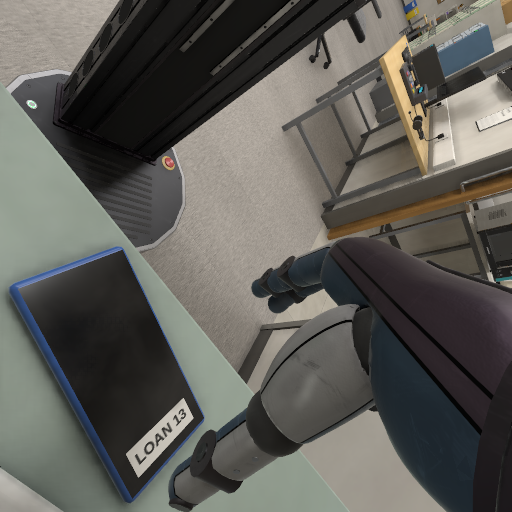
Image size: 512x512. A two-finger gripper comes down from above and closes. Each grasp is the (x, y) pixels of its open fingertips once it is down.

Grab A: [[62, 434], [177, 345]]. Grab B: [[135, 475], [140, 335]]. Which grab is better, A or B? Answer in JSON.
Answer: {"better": "A", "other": "too_narrow"}

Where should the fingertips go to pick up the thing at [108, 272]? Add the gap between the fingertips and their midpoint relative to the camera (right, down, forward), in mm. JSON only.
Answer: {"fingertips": [[50, 414], [170, 329]], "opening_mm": 90, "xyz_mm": [-91, 73, 208]}

